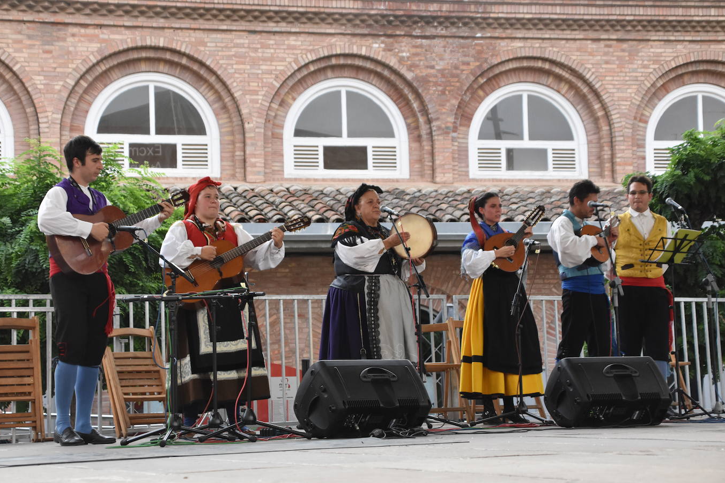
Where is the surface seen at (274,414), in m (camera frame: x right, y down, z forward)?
(-0.82, 1.62, 9.12)

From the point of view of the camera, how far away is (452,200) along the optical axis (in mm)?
14241

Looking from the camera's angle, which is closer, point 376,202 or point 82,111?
point 376,202

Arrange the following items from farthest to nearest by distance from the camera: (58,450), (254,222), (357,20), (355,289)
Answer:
(357,20) > (254,222) > (355,289) > (58,450)

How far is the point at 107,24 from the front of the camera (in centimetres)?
1446

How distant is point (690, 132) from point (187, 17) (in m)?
7.91

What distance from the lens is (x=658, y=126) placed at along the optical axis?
15996mm

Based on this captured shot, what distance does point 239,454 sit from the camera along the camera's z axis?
4.66 meters

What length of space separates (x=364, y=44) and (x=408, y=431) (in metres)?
10.5

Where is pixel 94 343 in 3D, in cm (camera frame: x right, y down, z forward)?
(-165, 63, 599)

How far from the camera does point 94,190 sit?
6.21 metres

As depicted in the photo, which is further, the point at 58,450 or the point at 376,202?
the point at 376,202

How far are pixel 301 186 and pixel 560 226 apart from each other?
313 inches

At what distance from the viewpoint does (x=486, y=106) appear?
618 inches

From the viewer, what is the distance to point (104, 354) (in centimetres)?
646

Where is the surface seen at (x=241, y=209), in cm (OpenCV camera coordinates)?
(-165, -43, 1321)

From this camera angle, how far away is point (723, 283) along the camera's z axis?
10.3m

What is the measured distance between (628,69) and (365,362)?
37.3 feet

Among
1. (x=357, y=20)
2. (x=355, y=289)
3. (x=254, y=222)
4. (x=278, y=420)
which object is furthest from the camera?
(x=357, y=20)

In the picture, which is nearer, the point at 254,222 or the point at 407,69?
the point at 254,222

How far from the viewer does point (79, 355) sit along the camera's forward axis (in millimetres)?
5908

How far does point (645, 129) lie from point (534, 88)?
1.94 metres

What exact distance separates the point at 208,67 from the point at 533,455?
460 inches
